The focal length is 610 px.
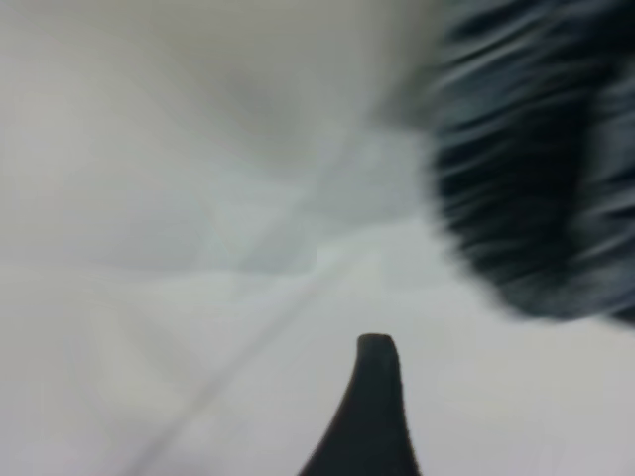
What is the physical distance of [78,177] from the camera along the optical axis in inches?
5.07

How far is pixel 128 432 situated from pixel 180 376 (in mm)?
26

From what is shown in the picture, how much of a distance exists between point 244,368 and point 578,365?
11.9cm

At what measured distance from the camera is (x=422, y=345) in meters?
0.188

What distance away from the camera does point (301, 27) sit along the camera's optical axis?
0.398 feet

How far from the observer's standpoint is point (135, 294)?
0.494 feet

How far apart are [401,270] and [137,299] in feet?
0.229

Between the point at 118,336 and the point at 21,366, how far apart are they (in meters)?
0.025

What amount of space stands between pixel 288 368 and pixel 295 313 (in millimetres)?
21

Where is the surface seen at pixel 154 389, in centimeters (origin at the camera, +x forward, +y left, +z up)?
(17.1, 4.8, -4.0)

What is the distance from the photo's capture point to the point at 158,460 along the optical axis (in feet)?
0.625

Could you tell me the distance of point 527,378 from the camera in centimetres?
21.2

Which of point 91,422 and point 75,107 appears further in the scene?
point 91,422

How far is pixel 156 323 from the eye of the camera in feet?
0.517

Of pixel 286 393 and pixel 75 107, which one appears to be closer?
pixel 75 107

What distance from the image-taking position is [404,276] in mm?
169

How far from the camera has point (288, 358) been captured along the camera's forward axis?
177 mm

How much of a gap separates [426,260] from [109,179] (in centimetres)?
8.4

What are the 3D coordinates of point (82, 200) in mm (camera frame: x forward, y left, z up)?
(132, 52, 10)

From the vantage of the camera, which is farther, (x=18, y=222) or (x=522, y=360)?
(x=522, y=360)

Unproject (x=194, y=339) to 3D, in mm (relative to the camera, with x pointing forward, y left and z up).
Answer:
(164, 35, -25)
